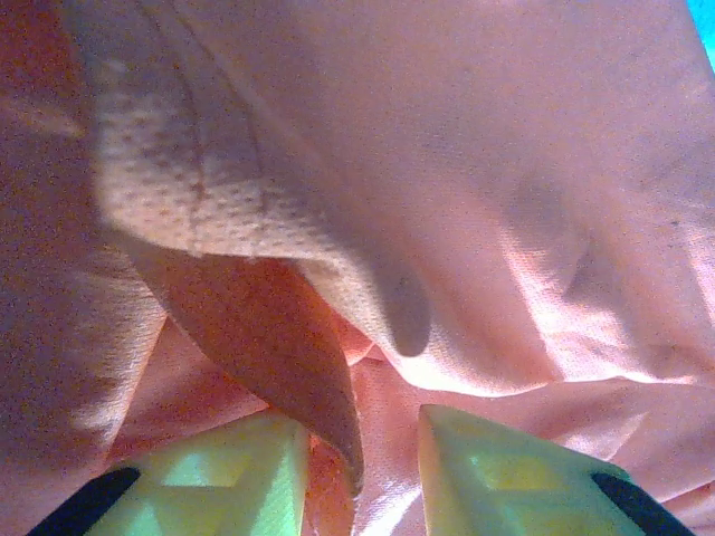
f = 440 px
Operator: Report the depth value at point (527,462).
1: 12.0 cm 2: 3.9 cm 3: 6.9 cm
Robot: 3
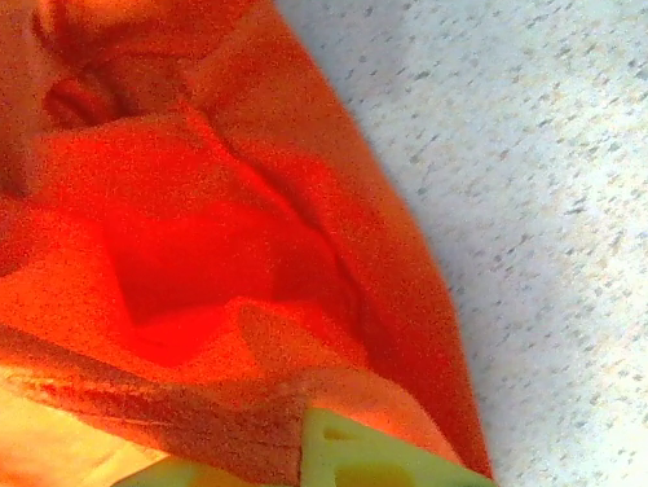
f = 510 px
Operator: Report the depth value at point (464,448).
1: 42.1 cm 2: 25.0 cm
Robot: 2
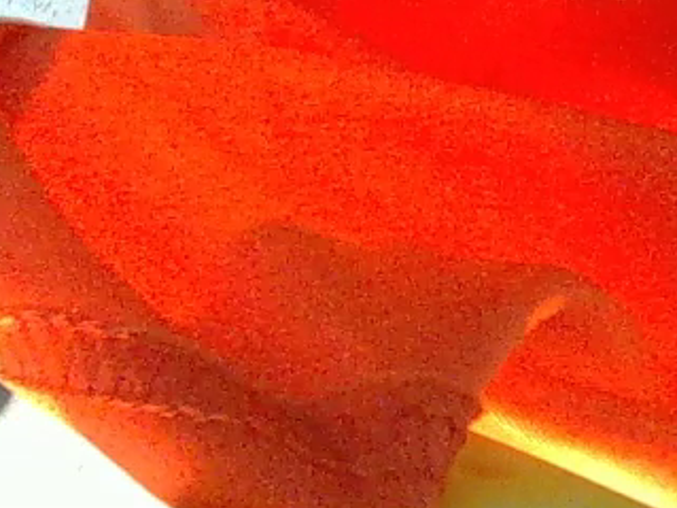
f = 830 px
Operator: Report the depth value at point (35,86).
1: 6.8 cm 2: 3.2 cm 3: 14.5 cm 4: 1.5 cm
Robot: 3
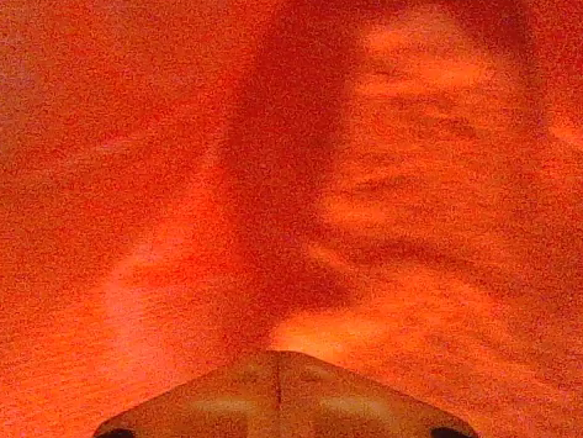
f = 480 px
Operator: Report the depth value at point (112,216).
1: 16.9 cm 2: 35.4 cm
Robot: 1
